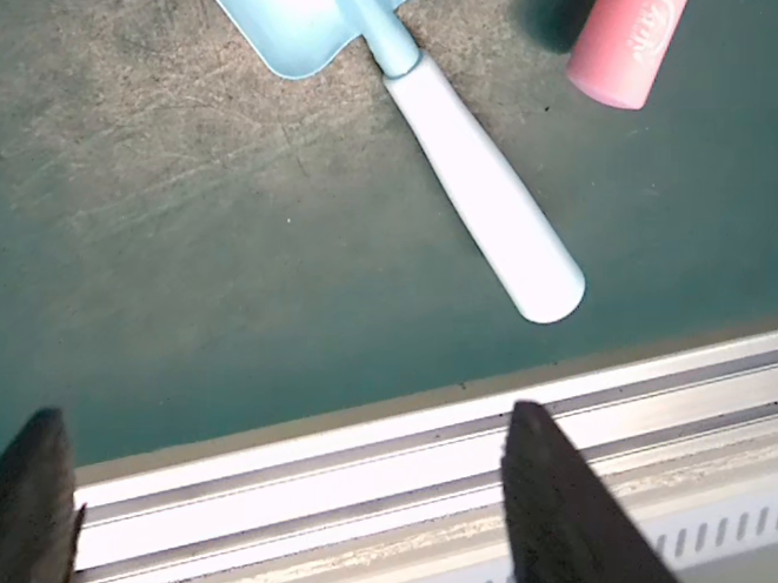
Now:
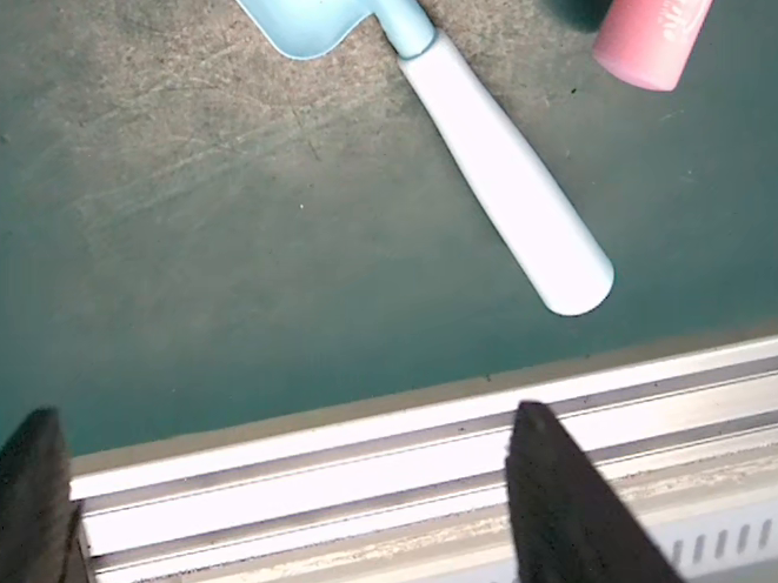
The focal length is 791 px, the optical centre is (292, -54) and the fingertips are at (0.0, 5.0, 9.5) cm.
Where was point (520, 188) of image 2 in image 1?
[498, 201]
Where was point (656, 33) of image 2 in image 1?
[625, 55]
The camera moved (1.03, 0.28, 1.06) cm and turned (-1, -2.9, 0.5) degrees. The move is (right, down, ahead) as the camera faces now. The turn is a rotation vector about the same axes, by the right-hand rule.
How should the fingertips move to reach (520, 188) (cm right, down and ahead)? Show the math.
In image 1: (498, 201)
Lens distortion: small
Corrected for the turn = (498, 201) rotated by (1, 2.9, -0.5) degrees = (542, 187)
Parallax in x = 542 - 520 = 22 px
Pixels from centre = 542 - 292 = 250 px
Depth = (focal length · move right - pixels from centre · move ahead) / parallax = (791 · 1.03 - 250 · 1.06) / 22 = (814.73 - 265) / 22 = 549.73 / 22 = 25.0 cm
Right of the camera ≈ 7.2 cm
Down from the camera ≈ 7.2 cm
Offset = (right, down, depth) - fingertips = (7.2, 7.2, 25.0) - (0.0, 5.0, 9.5) = (7.2, 2.2, 15.5) cm
Would the fingertips close on that exact spot? no
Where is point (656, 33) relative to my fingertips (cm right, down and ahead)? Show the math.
In image 1: (625, 55)
Lens distortion: small
Corrected for the turn = (625, 55) rotated by (1, 2.9, -0.5) degrees = (673, 40)
Parallax in x = 673 - 656 = 17 px
Pixels from centre = 673 - 292 = 381 px
Depth = (focal length · move right - pixels from centre · move ahead) / parallax = (791 · 1.03 - 381 · 1.06) / 17 = (814.73 - 403.86) / 17 = 410.87 / 17 = 24.2 cm
Right of the camera ≈ 11.2 cm
Down from the camera ≈ 2.5 cm
Offset = (right, down, depth) - fingertips = (11.2, 2.5, 24.2) - (0.0, 5.0, 9.5) = (11.2, -2.5, 14.7) cm
Would the fingertips close on that exact spot? no
